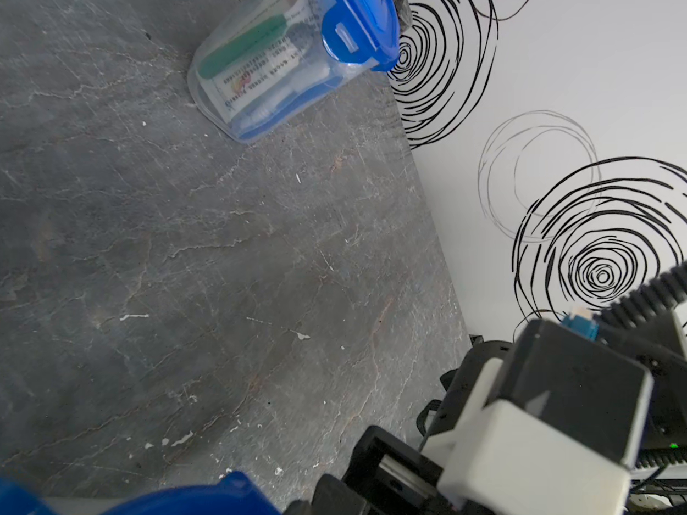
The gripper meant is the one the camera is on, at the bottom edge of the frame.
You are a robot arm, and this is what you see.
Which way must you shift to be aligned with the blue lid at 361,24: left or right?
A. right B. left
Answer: B. left
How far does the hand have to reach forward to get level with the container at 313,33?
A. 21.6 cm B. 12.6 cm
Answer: A. 21.6 cm
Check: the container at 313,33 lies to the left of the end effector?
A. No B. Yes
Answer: B. Yes
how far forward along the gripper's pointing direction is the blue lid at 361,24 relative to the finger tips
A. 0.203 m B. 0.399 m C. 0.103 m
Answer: A. 0.203 m
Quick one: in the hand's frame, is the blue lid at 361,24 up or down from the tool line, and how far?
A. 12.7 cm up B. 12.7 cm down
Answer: A. 12.7 cm up
